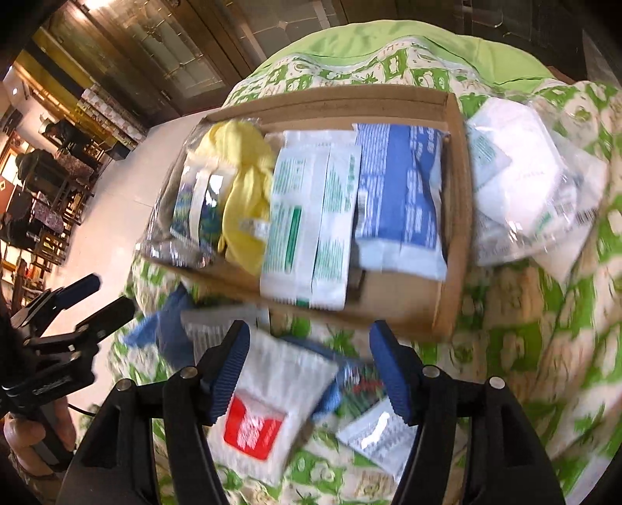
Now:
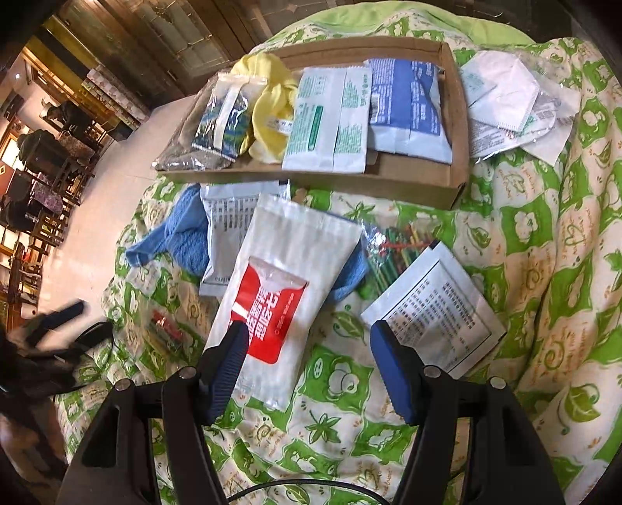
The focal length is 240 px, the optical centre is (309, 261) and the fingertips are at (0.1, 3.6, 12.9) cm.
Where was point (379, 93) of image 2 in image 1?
[367, 189]
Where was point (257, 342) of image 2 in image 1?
[250, 449]
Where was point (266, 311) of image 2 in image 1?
[254, 431]
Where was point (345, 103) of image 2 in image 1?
[327, 204]
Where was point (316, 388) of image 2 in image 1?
[300, 476]
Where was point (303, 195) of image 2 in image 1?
[283, 315]
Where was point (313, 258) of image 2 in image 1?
[291, 394]
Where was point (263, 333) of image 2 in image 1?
[254, 444]
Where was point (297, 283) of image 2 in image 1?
[278, 413]
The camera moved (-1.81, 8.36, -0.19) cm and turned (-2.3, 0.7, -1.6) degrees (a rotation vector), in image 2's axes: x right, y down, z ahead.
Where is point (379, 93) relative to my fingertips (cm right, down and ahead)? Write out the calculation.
Match in image 1: (367, 189)
Lens distortion: too large to triangulate
Depth by eye ≈ 15.5 cm
Right of the camera ≈ 5.7 cm
Down from the camera ≈ -13.8 cm
Offset = (right, down, depth) - fingertips = (5.7, -13.8, 15.5) - (0.1, 3.6, 12.9) = (5.6, -17.4, 2.6) cm
Is that point where the fingertips would close? no
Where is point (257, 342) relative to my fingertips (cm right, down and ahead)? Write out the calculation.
Match in image 1: (250, 449)
Lens distortion: too large to triangulate
Depth by eye ≈ 14.5 cm
Right of the camera ≈ -3.3 cm
Down from the camera ≈ 5.2 cm
Offset = (right, down, depth) - fingertips = (-3.3, 5.2, 14.5) - (0.1, 3.6, 12.9) = (-3.4, 1.6, 1.6) cm
Is that point where the fingertips would close? no
